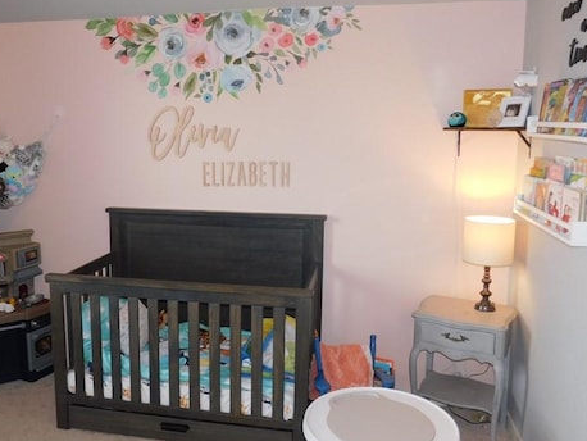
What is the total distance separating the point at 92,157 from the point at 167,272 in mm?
800

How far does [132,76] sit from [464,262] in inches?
80.1

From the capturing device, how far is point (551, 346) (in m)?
2.32

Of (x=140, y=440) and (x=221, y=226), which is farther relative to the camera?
(x=221, y=226)

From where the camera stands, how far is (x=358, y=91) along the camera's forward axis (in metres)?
2.95

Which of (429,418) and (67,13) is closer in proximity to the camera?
(429,418)

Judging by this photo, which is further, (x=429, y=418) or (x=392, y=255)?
(x=392, y=255)

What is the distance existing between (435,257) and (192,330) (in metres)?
1.35

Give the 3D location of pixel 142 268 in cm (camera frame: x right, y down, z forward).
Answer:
(-87, 28, 322)

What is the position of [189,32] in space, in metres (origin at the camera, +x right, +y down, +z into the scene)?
(-0.57, -1.02, 3.01)

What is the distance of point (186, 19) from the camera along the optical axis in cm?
300

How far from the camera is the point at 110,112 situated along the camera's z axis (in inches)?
124

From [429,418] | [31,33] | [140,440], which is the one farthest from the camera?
[31,33]

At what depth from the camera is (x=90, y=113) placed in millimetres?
3156

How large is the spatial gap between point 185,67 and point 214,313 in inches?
54.8

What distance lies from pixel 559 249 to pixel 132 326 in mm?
1817

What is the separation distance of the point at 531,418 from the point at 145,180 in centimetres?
226

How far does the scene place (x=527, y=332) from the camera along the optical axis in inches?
105

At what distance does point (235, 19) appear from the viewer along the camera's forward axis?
297 cm

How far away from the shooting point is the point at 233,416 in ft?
8.35

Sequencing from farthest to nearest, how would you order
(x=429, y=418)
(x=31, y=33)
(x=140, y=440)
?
(x=31, y=33)
(x=140, y=440)
(x=429, y=418)

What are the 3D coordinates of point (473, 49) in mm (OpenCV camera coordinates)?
(883, -845, 2847)

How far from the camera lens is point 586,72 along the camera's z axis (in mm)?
2006
